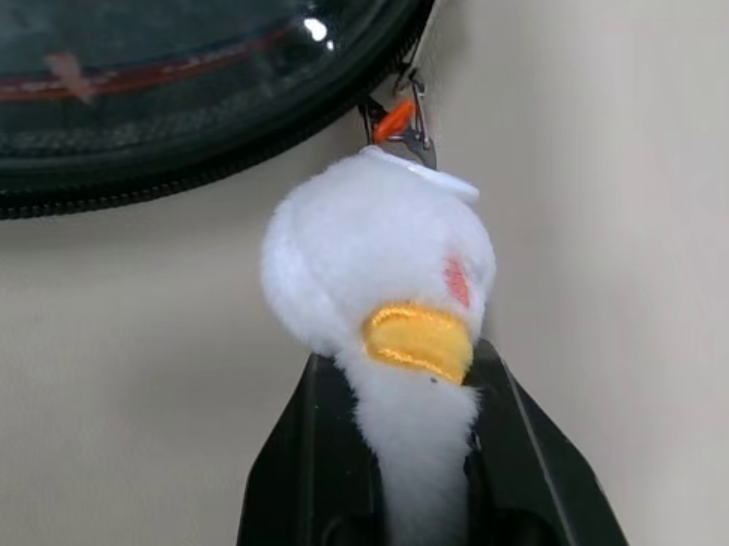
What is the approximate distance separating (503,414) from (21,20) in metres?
0.097

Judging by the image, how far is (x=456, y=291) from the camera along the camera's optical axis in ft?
0.249

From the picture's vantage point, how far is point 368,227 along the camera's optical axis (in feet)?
0.262

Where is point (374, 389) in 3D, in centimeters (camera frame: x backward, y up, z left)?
(-6.8, -1.4, -0.1)

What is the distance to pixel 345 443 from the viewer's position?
63 millimetres

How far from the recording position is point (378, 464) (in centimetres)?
6.2

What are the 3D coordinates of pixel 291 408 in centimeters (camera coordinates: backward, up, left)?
(-6.9, -1.6, 0.9)

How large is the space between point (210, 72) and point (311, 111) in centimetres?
1.9

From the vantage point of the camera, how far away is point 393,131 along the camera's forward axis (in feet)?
0.371

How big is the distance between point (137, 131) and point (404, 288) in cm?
5.2

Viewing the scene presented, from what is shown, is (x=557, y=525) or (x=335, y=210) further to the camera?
(x=335, y=210)

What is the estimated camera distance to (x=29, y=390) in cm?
9.8

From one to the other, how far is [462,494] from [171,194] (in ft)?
0.221

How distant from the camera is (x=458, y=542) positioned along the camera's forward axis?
0.064 m

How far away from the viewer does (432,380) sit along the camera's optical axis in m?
0.069

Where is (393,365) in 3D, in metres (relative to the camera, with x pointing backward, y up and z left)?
(-0.071, -0.011, -0.003)

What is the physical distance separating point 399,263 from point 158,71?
5.7 cm

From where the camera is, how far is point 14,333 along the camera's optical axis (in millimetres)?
98
